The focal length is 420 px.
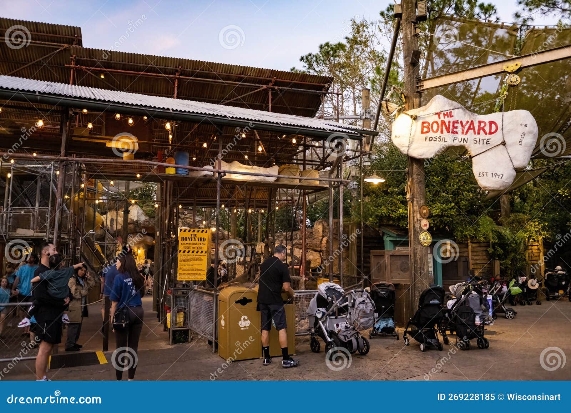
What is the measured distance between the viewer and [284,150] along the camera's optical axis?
15.3 meters

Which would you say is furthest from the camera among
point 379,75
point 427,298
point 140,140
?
point 379,75

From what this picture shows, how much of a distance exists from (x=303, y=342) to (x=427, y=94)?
719 cm

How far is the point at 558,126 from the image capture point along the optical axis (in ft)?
37.3

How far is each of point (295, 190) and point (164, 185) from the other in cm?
795

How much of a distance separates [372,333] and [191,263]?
447 cm

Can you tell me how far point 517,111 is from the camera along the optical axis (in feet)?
32.0

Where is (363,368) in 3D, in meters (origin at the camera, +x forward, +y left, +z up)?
(6.91, -1.29, -2.66)

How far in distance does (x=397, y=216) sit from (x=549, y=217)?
1115cm

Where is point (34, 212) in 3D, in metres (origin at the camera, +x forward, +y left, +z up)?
(15.73, 9.38, -0.23)

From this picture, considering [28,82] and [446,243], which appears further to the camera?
[446,243]

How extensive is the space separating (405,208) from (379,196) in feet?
4.21

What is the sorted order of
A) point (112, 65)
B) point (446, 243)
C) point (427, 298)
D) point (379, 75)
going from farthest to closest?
point (379, 75), point (446, 243), point (112, 65), point (427, 298)

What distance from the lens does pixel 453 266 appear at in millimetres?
16125

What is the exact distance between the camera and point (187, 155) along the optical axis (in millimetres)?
9977

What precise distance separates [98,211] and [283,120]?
20.7 meters

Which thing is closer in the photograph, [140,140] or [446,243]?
[140,140]

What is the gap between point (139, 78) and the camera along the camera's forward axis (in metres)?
13.8

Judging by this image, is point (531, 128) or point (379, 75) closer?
point (531, 128)

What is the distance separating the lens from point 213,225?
33.1 m

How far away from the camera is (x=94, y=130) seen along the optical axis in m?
12.8

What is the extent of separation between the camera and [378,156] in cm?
1988

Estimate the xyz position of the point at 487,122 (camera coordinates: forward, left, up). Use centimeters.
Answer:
(974, -467, 193)
